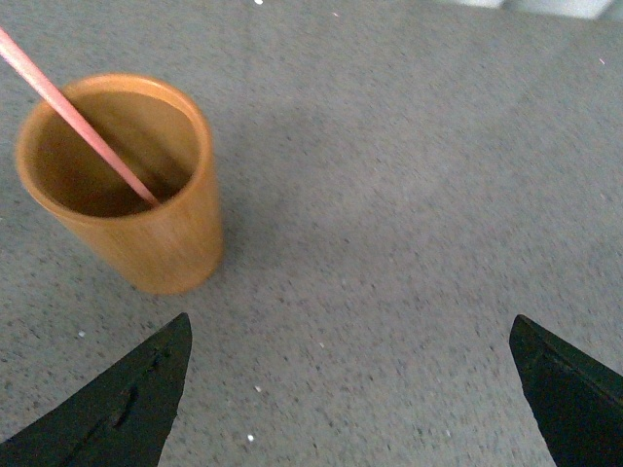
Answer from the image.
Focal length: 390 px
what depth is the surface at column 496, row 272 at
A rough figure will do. 0.32 m
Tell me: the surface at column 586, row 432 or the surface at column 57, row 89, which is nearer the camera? the surface at column 586, row 432
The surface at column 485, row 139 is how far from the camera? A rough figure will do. 0.38 m
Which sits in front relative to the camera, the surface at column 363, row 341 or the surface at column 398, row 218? the surface at column 363, row 341
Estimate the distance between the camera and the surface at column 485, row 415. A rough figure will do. 0.28 m
